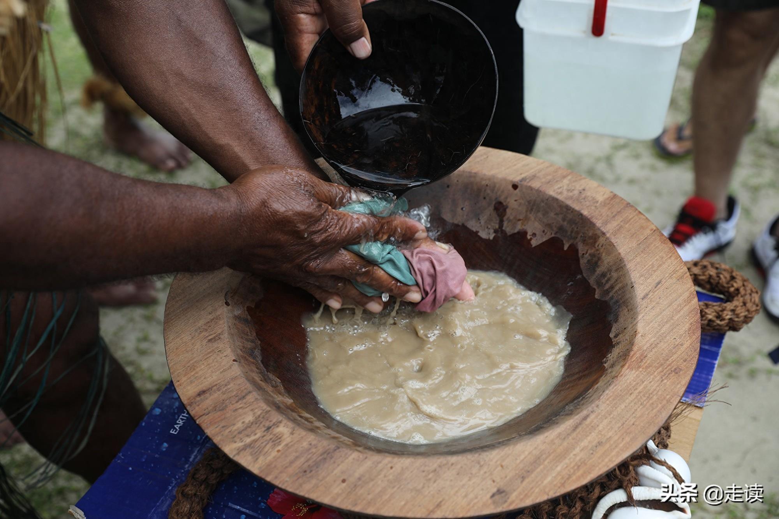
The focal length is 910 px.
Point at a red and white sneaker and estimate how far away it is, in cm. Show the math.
Pixel: (702, 228)
Endpoints: (674, 244), (740, 208)
Apparent span = √((740 − 674)² + (244 − 208)²) = 75 px
True span ≈ 17.0 cm
Distance from the camera = focal length × true span ÷ apparent span = 910 × 17.0 ÷ 75 = 206.3 cm
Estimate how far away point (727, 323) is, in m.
1.406
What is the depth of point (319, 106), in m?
1.349
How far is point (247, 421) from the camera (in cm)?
113.9
